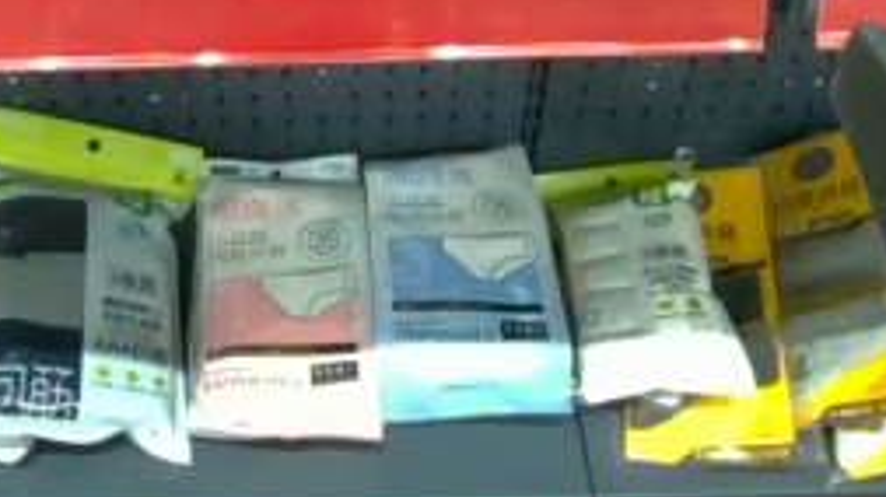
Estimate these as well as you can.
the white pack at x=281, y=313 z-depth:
74.1 centimeters
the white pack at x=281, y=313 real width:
11.3 centimeters
